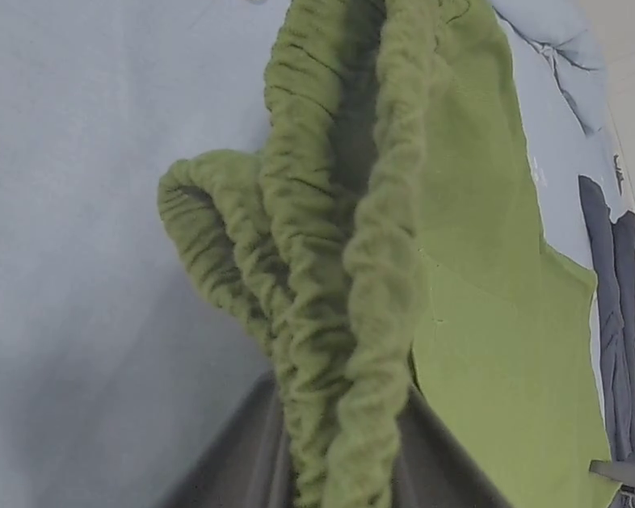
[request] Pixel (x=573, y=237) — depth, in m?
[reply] Approximately 0.493 m.
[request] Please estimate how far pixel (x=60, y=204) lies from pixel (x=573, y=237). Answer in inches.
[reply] Approximately 22.0 in.
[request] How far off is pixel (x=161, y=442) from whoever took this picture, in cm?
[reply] Approximately 11.8 cm.
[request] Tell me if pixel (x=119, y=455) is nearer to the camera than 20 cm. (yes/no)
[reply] Yes.
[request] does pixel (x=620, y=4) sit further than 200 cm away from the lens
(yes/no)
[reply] No.
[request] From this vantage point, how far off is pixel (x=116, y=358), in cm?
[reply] Approximately 11.3 cm.
